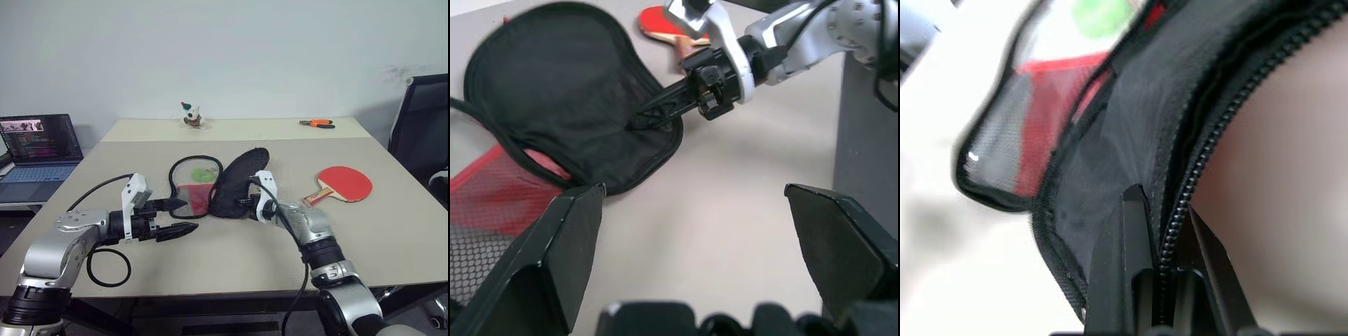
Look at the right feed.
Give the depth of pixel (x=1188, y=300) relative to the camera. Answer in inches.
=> 2.5 in, roughly.
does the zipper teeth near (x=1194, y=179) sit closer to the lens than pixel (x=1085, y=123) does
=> yes
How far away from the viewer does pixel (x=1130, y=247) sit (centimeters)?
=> Depth: 6.3 cm.
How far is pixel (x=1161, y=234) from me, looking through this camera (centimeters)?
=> It's roughly 6.6 cm from the lens.
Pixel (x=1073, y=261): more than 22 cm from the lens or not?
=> no
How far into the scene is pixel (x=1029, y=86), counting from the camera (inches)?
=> Looks like 9.0 in.
